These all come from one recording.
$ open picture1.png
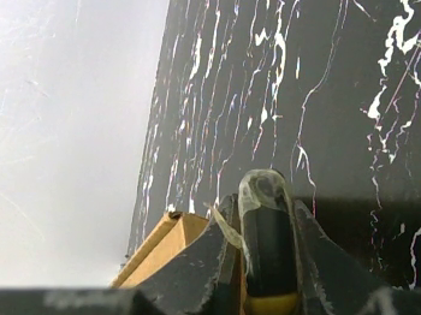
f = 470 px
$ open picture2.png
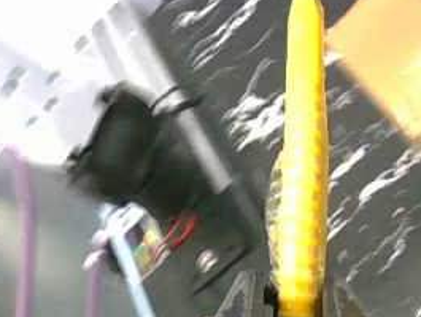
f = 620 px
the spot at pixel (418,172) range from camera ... 18.1 inches
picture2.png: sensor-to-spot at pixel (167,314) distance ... 21.3 inches
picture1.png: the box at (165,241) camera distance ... 7.5 inches
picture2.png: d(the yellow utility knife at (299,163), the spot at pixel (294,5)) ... 1.5 inches
